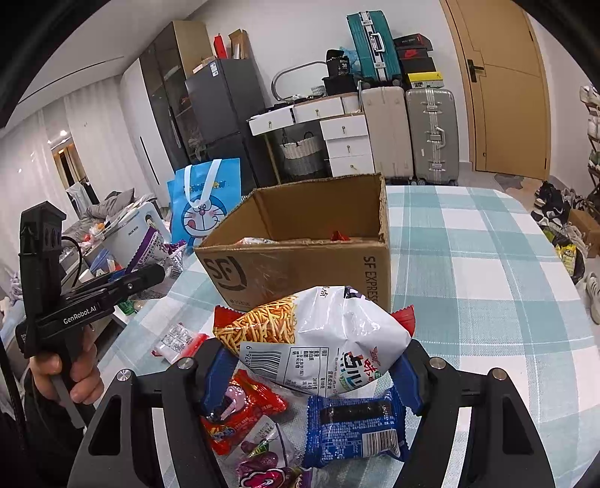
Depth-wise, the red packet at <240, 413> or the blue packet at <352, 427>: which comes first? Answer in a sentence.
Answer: Of the red packet at <240, 413> and the blue packet at <352, 427>, the lower depth value goes to the blue packet.
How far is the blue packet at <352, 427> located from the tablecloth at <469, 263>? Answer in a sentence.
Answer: The distance separating the blue packet at <352, 427> and the tablecloth at <469, 263> is roughly 264 mm.
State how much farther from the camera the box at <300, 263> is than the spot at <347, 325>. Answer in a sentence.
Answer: Behind the spot at <347, 325>, at a greater camera distance, sits the box at <300, 263>, by 104 mm.
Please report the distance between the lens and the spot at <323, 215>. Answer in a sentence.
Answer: From where the picture was taken, the spot at <323, 215> is about 352 mm away.
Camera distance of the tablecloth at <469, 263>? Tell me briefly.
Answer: The tablecloth at <469, 263> is at a depth of 270 mm.
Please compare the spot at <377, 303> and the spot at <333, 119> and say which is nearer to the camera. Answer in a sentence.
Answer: Of the spot at <377, 303> and the spot at <333, 119>, the one in front from the camera's view is the spot at <377, 303>.
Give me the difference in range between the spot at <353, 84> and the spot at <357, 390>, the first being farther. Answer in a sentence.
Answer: The spot at <353, 84> is farther from the camera than the spot at <357, 390> by 1203 mm.
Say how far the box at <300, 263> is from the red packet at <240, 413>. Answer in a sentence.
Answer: The estimated distance from the red packet at <240, 413> to the box at <300, 263> is 146 mm.
